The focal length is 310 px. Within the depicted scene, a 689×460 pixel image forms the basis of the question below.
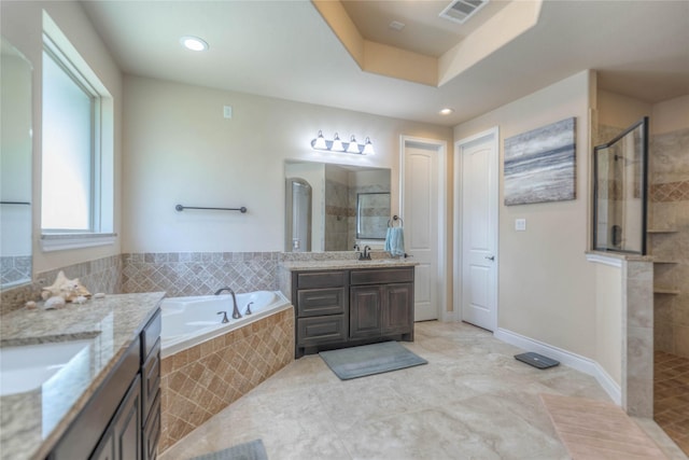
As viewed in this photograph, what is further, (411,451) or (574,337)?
(574,337)

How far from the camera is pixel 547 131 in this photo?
2875 mm

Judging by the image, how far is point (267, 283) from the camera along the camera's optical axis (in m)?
3.14

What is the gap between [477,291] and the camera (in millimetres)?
3773

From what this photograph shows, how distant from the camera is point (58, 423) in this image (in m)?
0.55

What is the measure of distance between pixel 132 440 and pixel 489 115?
400 centimetres

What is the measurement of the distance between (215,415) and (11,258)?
4.47 feet

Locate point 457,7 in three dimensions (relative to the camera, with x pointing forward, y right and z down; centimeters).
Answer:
(222, 80, -159)

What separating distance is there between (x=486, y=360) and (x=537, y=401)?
26.4 inches

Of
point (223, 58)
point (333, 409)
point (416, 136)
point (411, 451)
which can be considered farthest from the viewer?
point (416, 136)

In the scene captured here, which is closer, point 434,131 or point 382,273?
point 382,273

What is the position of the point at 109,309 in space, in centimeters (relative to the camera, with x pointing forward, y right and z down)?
(129, -98, 33)

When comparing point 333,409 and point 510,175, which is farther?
point 510,175

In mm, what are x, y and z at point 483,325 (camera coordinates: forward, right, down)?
(3680, 1649, 1134)

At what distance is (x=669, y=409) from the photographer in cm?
207

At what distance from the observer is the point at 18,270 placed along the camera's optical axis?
1340mm

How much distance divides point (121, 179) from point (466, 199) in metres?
3.68

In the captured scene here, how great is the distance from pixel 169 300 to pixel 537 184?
3.55m

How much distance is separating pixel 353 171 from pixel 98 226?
95.0 inches

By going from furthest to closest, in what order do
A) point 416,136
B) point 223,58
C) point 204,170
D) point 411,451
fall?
point 416,136
point 204,170
point 223,58
point 411,451

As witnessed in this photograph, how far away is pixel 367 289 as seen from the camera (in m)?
3.06

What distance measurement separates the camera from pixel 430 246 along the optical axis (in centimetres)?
400

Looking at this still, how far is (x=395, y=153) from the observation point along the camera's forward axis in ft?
12.3
